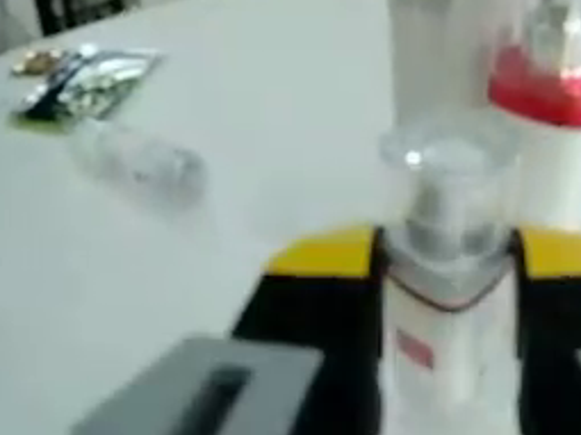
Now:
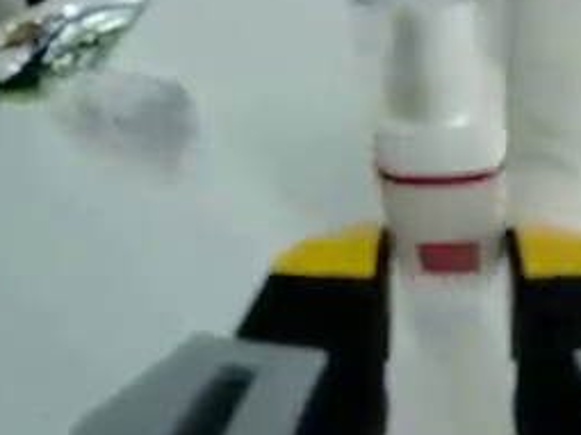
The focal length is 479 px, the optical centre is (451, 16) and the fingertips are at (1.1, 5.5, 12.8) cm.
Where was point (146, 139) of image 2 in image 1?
[161, 192]
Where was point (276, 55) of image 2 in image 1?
[283, 131]
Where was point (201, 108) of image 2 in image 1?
[214, 169]
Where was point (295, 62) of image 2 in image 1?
[299, 140]
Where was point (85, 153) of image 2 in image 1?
[100, 195]
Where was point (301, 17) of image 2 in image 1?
[307, 96]
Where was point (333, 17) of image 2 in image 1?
[341, 92]
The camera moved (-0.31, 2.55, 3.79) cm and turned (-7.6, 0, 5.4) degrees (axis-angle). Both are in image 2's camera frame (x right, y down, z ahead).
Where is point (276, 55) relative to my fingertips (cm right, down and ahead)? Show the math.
Match in image 1: (283, 131)
Lens distortion: too large to triangulate
Depth by eye ~ 29.7 cm
Right of the camera ~ -11.4 cm
Down from the camera ~ 2.5 cm
From the fingertips = (right, down, depth) - fingertips = (-11.4, 2.5, 29.7) - (1.1, 5.5, 12.8) = (-12.5, -3.0, 16.9) cm
Is that point where the fingertips would close? no
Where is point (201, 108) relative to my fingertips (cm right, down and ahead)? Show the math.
Match in image 1: (214, 169)
Lens distortion: too large to triangulate
Depth by eye ~ 24.9 cm
Right of the camera ~ -14.6 cm
Down from the camera ~ 5.4 cm
From the fingertips = (right, down, depth) - fingertips = (-14.6, 5.4, 24.9) - (1.1, 5.5, 12.8) = (-15.7, -0.1, 12.1) cm
Is that point where the fingertips would close? no
